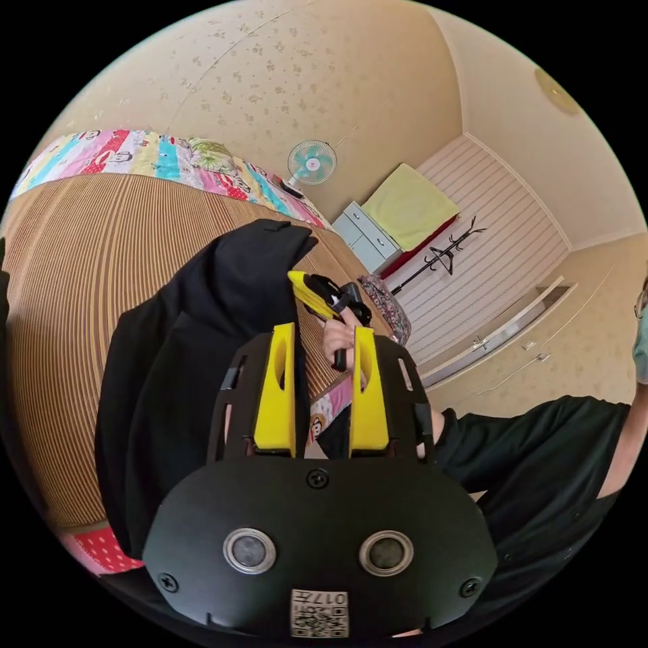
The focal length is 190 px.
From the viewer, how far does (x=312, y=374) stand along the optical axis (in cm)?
43.4

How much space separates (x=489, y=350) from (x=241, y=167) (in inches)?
102.72

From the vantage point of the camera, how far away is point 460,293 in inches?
83.98

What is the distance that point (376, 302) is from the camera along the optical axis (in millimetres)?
1001

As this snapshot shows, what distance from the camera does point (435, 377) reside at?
179.7cm

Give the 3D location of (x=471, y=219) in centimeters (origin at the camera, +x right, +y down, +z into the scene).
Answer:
(189.0, -144.3, 181.9)

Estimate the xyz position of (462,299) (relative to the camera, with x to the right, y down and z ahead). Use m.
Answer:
(1.789, -0.399, 2.135)

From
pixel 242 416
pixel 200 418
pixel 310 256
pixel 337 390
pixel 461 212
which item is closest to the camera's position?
pixel 242 416

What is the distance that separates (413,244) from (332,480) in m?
2.505

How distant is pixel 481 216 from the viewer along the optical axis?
1738 mm

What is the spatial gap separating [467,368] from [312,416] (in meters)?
1.811

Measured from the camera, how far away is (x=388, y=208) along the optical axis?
2077mm

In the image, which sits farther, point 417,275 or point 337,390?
point 417,275

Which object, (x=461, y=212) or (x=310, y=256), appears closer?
(x=310, y=256)

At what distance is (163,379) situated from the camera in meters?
0.197

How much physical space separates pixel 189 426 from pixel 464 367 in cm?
209.6

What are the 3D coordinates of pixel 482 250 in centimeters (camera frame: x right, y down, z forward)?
(201.0, -102.8, 184.3)

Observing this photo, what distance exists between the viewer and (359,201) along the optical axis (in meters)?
2.219

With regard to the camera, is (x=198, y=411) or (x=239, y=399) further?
(x=198, y=411)

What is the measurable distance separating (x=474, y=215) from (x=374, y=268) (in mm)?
1636

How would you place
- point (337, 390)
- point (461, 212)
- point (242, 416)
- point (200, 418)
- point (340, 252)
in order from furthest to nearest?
1. point (461, 212)
2. point (340, 252)
3. point (337, 390)
4. point (200, 418)
5. point (242, 416)

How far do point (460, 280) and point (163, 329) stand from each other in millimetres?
2808

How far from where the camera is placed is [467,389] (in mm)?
1237
